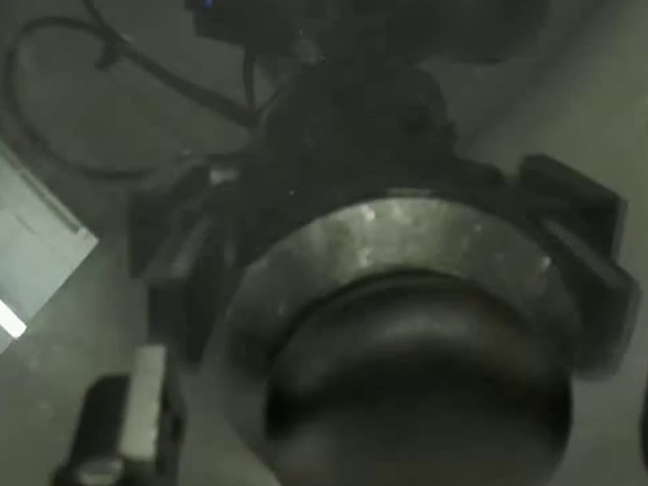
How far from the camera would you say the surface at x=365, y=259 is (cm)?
15.7cm.

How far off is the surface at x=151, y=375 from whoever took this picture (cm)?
About 14.4cm.

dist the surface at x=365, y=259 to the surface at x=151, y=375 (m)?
The distance is about 0.038m.

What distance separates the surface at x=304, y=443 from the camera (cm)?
Around 14.9cm.

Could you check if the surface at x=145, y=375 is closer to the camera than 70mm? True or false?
False

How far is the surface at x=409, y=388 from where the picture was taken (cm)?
I'd say 14.8cm.

